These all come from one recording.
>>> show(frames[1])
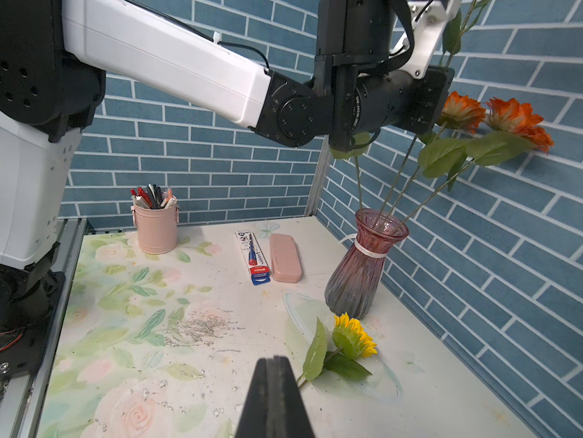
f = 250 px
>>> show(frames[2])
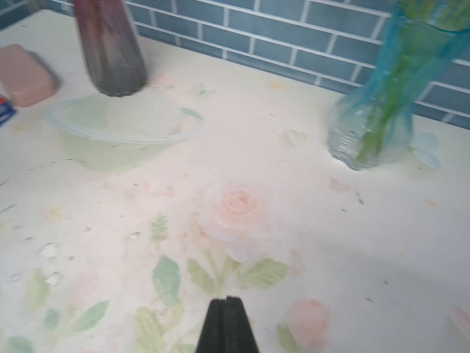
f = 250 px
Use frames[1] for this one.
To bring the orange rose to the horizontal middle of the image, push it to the left.
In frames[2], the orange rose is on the right.
